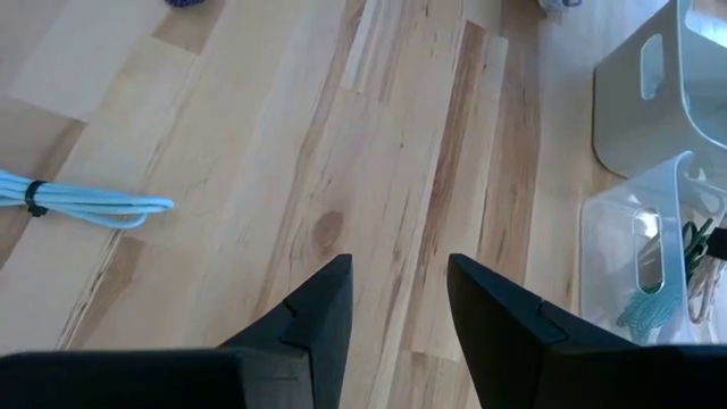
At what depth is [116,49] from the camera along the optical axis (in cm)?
23.3

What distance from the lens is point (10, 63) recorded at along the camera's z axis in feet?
0.701

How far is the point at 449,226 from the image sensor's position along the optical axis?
0.888 feet

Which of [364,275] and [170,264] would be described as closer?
[170,264]

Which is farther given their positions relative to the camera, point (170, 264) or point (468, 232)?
point (468, 232)

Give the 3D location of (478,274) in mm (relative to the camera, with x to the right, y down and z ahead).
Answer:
(26, 16, 89)

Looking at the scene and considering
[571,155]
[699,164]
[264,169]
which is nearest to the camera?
[264,169]

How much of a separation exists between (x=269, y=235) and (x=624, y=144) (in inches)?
11.44

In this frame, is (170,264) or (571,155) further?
(571,155)

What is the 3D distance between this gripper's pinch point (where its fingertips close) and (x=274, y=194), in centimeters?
15.1

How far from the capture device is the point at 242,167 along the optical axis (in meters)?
0.238

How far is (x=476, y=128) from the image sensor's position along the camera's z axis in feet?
0.985

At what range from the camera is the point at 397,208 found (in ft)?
0.860

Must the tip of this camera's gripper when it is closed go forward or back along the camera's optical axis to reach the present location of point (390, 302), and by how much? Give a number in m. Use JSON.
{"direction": "forward", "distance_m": 0.135}

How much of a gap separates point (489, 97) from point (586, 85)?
11.7cm

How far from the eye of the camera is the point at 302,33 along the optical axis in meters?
0.276

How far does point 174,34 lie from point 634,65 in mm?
360

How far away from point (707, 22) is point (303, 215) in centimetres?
53.8

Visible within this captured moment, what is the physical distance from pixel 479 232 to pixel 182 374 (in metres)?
0.262

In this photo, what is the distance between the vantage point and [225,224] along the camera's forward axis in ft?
0.741

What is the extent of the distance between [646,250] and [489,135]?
137 mm

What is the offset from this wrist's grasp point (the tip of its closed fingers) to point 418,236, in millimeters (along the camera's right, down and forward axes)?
(24, 3, 152)

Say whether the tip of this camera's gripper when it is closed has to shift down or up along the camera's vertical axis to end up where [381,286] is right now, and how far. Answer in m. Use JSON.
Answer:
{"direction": "down", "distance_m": 0.035}

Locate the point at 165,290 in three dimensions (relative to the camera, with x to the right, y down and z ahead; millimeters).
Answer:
(-116, 48, 208)

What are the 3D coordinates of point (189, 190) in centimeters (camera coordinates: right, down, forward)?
(-11.1, -1.0, 22.5)

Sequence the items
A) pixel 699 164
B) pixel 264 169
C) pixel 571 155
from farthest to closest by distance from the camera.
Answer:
pixel 571 155, pixel 699 164, pixel 264 169

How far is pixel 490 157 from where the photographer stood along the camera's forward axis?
297mm
